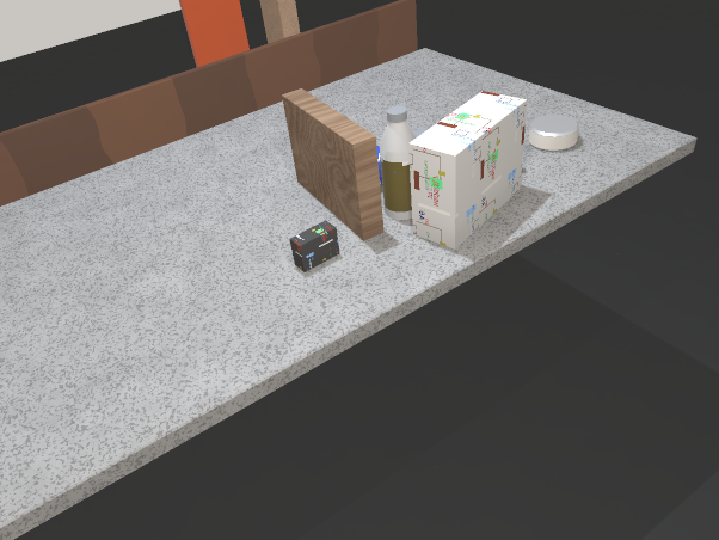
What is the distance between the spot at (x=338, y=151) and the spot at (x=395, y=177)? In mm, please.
About 102 millimetres.

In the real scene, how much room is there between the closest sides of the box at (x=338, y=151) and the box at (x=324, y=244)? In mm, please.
About 46 millimetres.

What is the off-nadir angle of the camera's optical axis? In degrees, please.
About 52°.

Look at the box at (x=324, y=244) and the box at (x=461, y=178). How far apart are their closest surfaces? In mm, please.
About 120 millimetres.

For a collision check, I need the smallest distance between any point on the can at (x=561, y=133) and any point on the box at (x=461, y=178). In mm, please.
About 135 millimetres.

